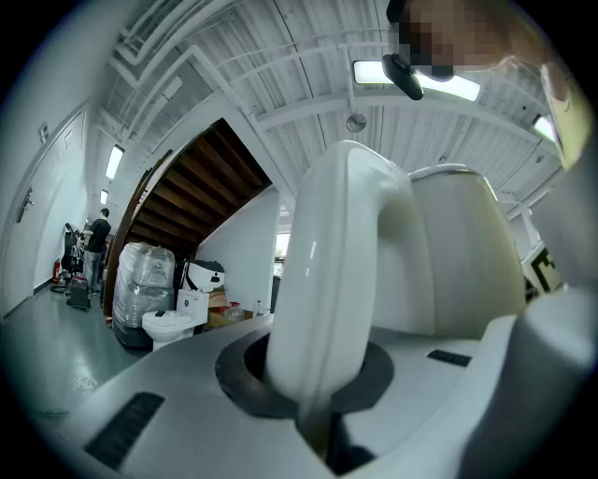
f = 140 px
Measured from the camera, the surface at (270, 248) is 6.8 feet away.
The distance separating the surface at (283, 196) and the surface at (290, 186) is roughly 1.0 feet.
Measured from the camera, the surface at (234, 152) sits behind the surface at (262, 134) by 0.8 feet.
